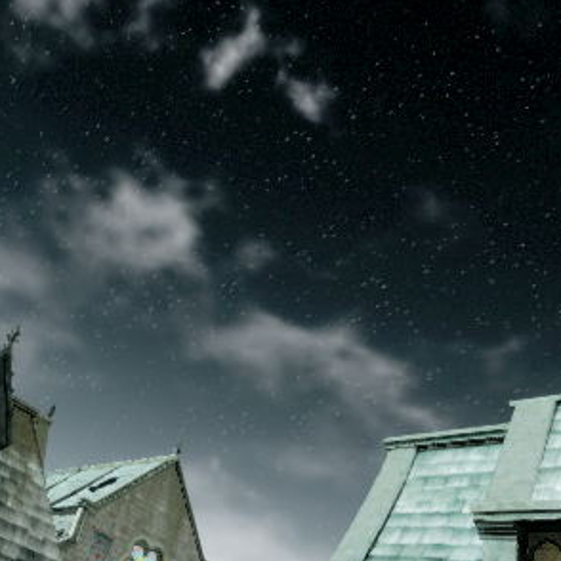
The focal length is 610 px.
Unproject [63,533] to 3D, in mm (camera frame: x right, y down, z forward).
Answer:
(-14519, 17103, 37454)

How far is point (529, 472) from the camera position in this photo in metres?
10.9

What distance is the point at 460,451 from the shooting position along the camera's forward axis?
1422 cm

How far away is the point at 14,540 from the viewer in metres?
17.8

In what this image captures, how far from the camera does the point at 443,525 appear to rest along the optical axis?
12.2 metres

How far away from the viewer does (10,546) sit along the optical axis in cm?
1757

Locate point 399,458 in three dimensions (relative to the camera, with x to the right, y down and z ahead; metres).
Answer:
(2.83, 4.48, 14.84)

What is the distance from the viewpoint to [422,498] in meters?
13.3

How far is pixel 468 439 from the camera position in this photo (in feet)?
46.6

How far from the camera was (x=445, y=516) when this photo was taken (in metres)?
12.4

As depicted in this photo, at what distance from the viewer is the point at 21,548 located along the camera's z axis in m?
17.9
